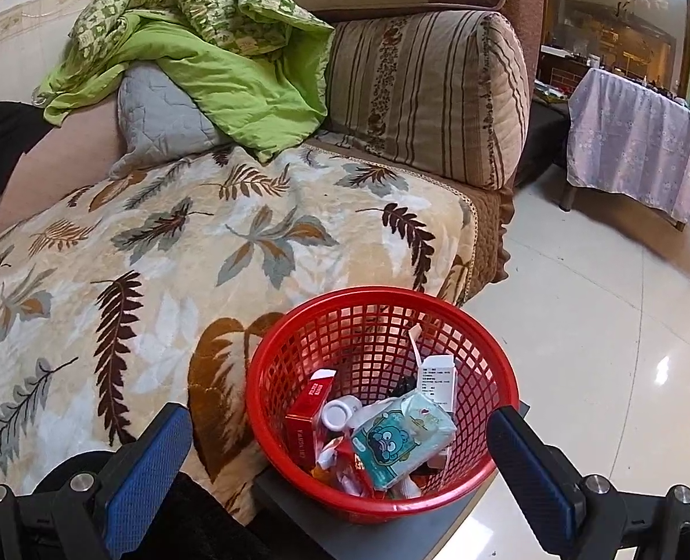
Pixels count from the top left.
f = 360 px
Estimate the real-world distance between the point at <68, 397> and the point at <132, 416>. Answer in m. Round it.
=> 0.07 m
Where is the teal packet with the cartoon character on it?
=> The teal packet is inside the red plastic basket, on top of other items.
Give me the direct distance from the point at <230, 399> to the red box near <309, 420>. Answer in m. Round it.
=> Close to 0.07 m.
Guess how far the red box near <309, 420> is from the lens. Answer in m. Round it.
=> It's about 0.27 m away.
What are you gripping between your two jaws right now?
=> Nothing; the jaws are open.
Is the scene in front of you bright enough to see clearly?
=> Yes, the room is well lit, with light reflecting off the glossy floor tiles.
